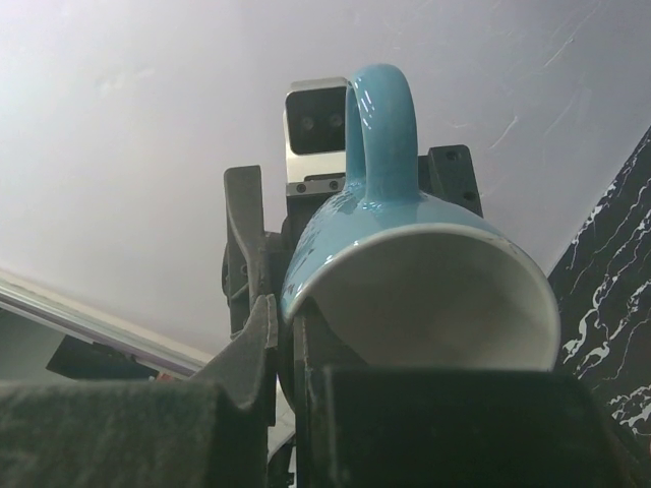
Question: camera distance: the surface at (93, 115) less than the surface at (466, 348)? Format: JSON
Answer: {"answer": false}

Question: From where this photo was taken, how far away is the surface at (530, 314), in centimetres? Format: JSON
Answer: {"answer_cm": 13.1}

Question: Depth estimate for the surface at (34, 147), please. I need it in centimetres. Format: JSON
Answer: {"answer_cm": 66.2}

